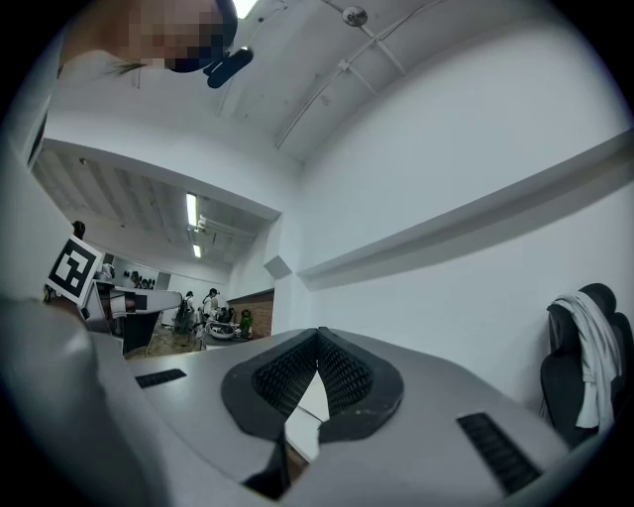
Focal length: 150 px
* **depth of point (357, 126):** 1.188 m.
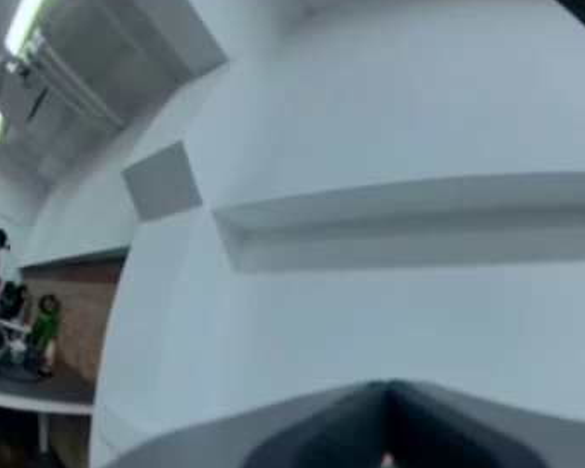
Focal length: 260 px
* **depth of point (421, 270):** 0.564 m.
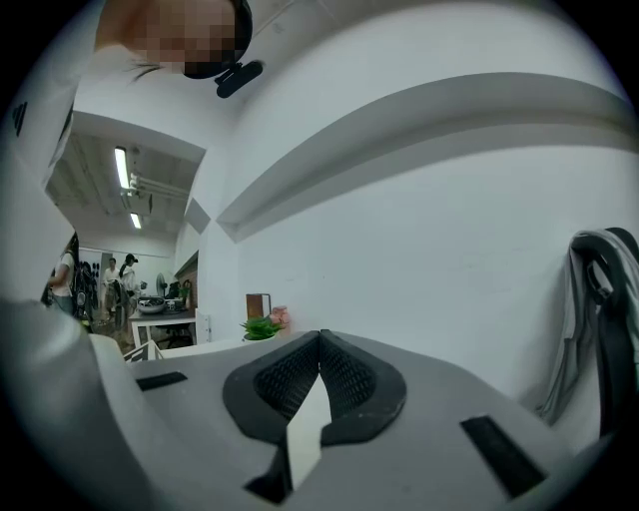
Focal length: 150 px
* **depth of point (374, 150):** 0.451 m.
